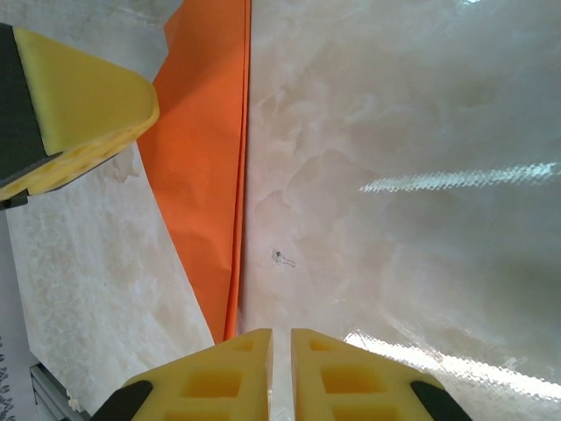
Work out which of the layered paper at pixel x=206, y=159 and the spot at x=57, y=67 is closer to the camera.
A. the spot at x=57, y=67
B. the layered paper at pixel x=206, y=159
A
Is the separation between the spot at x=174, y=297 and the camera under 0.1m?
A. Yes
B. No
B
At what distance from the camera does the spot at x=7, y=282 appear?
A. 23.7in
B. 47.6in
A
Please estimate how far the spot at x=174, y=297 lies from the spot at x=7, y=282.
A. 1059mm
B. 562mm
B
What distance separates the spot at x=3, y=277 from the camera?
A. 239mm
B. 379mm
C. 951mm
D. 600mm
D
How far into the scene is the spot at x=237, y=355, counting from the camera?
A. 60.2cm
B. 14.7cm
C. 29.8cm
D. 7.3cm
D
